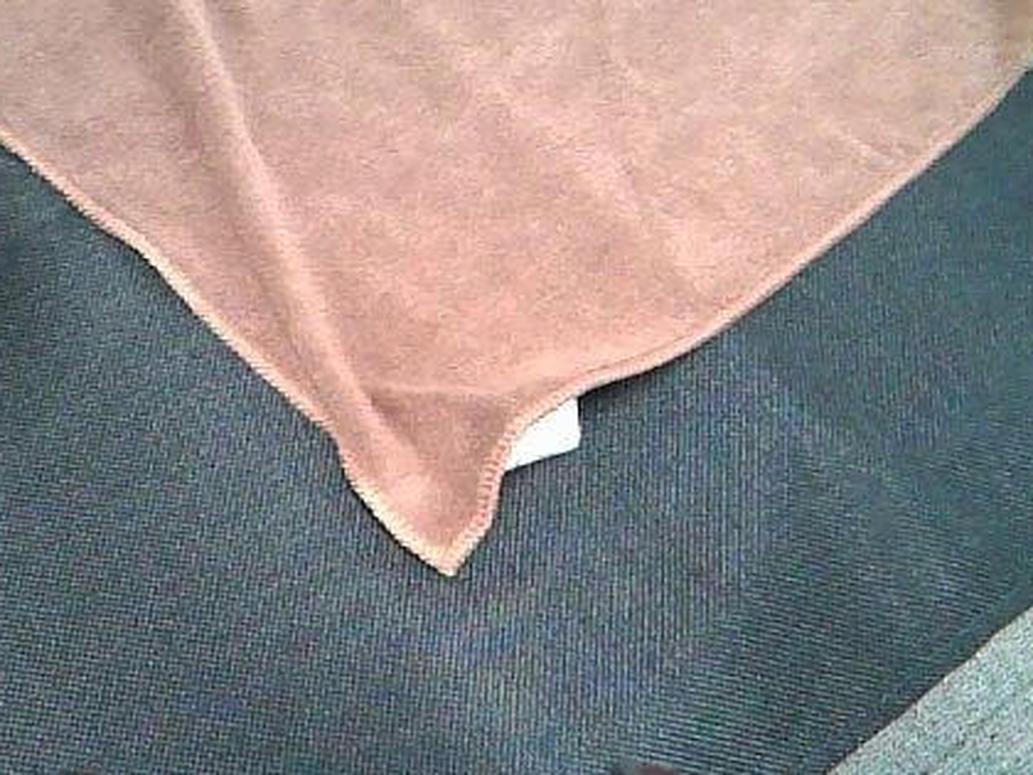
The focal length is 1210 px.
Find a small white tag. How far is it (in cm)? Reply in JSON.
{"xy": [552, 436], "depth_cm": 37.5}
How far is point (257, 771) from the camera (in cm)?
34.0
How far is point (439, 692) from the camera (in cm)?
34.8
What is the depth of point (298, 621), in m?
0.359
